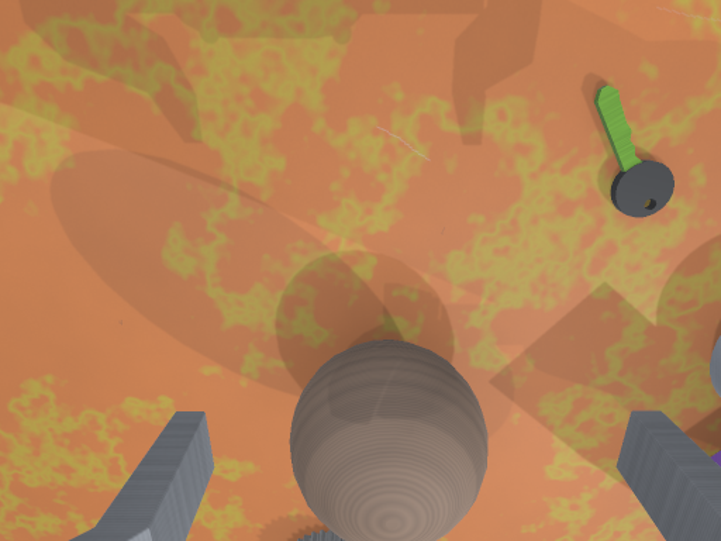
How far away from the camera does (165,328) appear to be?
7.01 inches

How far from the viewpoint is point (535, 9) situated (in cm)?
13.5

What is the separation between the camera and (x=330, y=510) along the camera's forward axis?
0.419 feet

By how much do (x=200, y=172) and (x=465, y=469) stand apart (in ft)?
0.42

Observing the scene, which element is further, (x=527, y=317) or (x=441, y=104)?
(x=527, y=317)

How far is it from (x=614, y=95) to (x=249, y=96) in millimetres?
117

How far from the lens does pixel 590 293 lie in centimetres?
16.9

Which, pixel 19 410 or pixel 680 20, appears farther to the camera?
pixel 19 410

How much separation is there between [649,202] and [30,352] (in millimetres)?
246

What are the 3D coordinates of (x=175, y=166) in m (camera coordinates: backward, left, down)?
(-0.155, 0.064, -0.036)

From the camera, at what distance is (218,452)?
201 millimetres

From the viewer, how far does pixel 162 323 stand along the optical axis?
177 mm

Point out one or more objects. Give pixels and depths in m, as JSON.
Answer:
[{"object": "ball", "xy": [389, 444], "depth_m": 0.122}, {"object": "key", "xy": [634, 171], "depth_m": 0.148}]

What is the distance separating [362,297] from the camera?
6.74 inches

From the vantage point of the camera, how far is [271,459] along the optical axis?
7.93 inches

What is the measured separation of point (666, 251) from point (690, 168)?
0.03 metres

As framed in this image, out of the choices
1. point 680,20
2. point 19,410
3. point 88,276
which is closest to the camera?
point 680,20

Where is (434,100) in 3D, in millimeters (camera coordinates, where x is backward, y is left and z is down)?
(-145, -24, -55)
